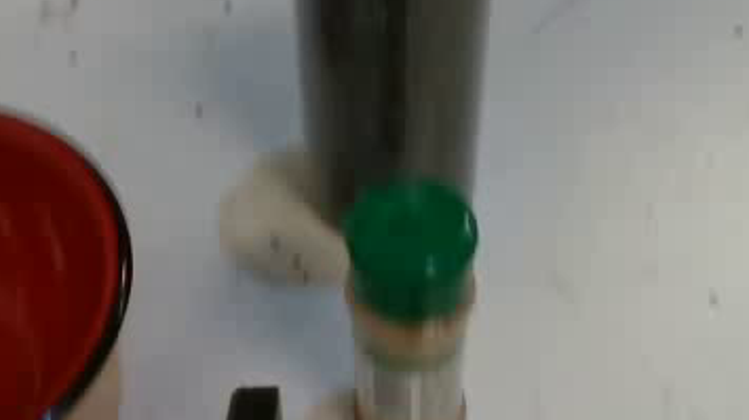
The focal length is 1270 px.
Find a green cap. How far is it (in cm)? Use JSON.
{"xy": [412, 235], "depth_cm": 34.5}
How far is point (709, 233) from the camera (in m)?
0.462
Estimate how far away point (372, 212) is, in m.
0.352
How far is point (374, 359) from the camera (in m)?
0.373
